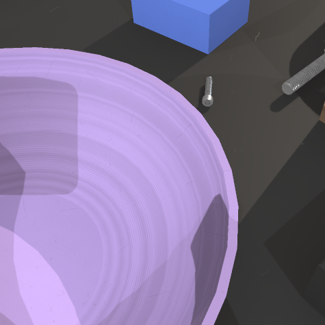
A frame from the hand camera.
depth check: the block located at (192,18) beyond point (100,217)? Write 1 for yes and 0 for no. 1
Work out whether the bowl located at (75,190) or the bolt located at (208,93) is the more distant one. The bolt is deeper.
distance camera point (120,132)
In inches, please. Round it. It's roughly 8 in from the lens.
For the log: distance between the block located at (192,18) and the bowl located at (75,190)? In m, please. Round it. About 0.13 m, straight-line.
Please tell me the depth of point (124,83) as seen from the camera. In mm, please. About 188 mm from the camera.
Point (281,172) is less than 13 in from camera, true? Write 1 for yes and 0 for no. 1
